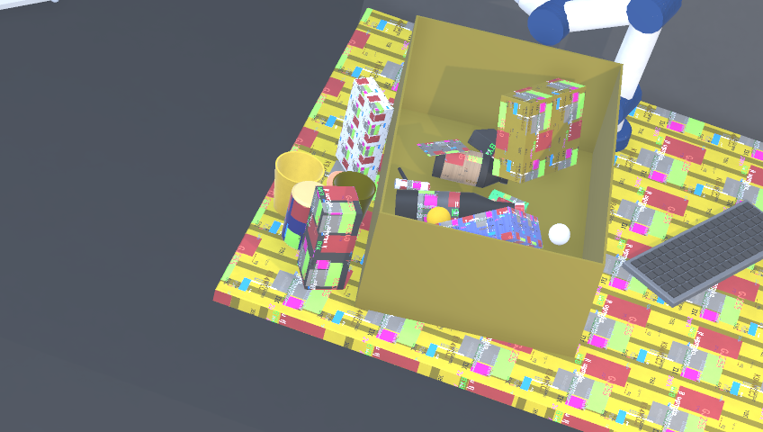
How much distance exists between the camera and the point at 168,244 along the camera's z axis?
657.9 centimetres

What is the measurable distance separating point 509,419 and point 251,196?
2.777 feet

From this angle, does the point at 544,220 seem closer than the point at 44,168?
Yes

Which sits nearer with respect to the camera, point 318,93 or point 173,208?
point 173,208

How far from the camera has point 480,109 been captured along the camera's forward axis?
18.600 ft

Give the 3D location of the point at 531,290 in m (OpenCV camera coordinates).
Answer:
(0.261, 0.129, 5.157)

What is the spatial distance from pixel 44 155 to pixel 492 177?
61.07 inches

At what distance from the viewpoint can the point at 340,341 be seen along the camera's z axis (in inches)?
203.91

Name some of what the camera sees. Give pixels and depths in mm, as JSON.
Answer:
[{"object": "bottle", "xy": [449, 201], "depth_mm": 5323}]

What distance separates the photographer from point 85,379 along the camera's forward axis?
6199 mm

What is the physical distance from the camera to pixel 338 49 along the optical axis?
7.260m

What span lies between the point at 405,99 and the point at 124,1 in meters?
1.722

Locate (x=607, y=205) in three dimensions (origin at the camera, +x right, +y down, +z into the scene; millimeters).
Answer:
(400, -18, 5239)

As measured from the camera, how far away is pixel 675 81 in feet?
19.096

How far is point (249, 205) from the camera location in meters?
6.737

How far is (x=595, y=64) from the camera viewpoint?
5.573m

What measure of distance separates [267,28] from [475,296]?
2.215 metres

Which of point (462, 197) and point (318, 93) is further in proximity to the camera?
point (318, 93)
